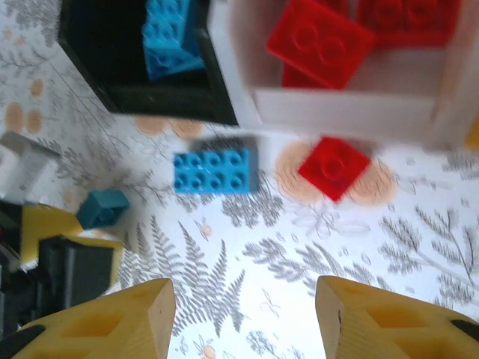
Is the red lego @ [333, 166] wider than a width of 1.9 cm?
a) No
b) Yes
b
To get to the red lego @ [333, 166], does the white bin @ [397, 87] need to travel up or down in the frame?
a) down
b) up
a
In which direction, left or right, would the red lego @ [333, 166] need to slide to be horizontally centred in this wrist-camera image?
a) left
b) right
a
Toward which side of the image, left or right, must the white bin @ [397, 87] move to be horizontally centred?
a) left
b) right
a
